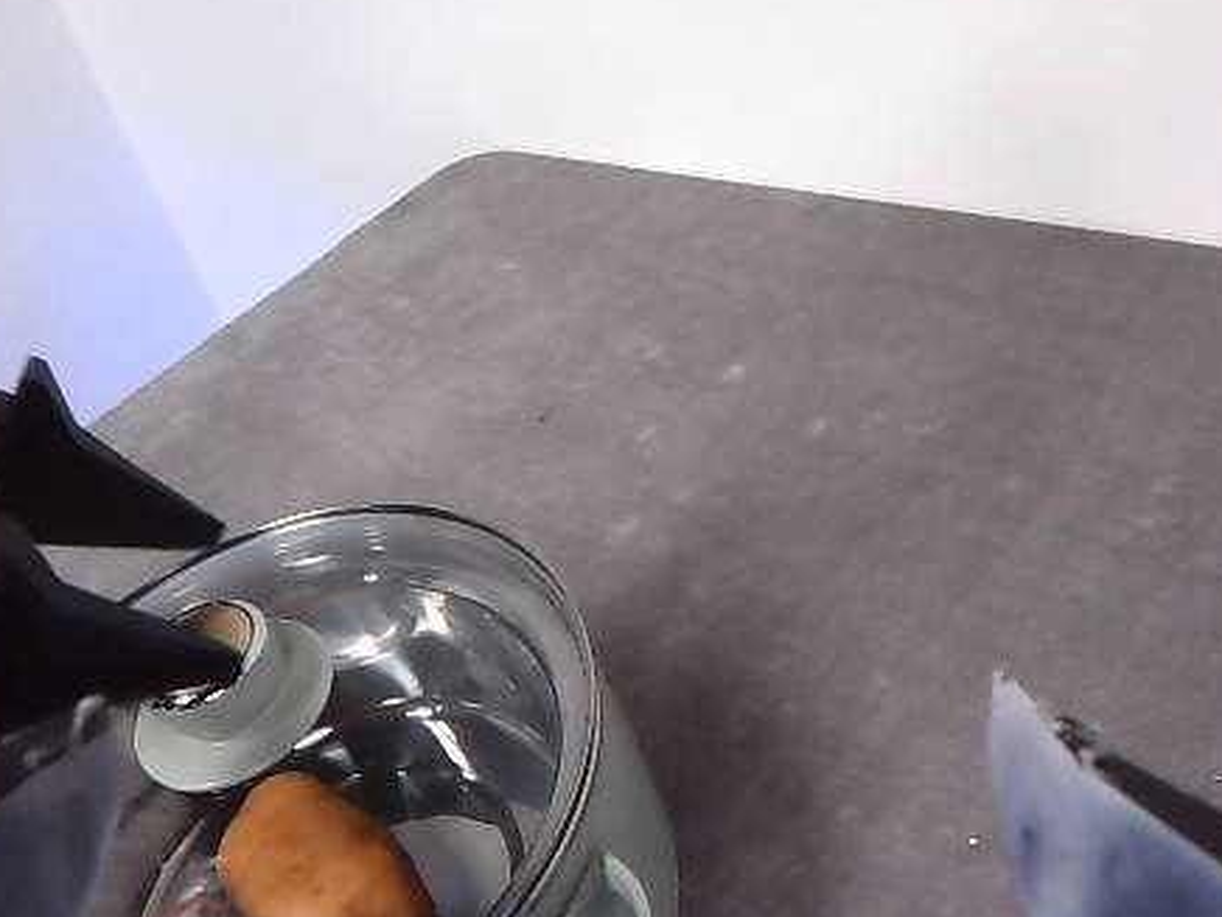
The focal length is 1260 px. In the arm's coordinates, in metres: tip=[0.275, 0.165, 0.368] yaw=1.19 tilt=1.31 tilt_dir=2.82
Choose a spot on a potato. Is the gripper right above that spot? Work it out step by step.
Potato: at (323, 879)
Where the gripper would land: below the picture
Gap right in the picture: about -0.137 m
Gap up in the picture: about 0.185 m
Picture right, in the arm's axes = (cos(yaw), sin(yaw)) = (cos(1.19), sin(1.19)) = (0.372, 0.928)
Picture up, in the arm's axes = (-sin(yaw), cos(yaw)) = (-0.928, 0.372)
Move = gap right * picture right + gap up * picture up = -0.137 * (0.372, 0.928) + 0.185 * (-0.928, 0.372) = (-0.223, -0.058) m
Target = tip + move = (0.275, 0.165) + (-0.223, -0.058) = (0.052, 0.107) m
Length of the move = sqrt((-0.223)^2 + (-0.058)^2) = 0.230 m
Lined up (within 0.02 m)? 0.230 >= 0.02, so no
